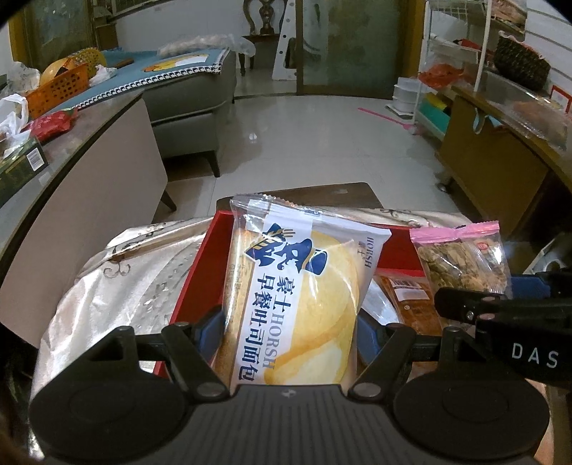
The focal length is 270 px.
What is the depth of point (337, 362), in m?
0.129
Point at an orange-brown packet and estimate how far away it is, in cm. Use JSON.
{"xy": [411, 300], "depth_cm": 23.0}
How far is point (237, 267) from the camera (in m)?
0.139
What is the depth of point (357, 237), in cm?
14.4
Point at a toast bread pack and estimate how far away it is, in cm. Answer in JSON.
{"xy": [297, 304], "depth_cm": 13.5}
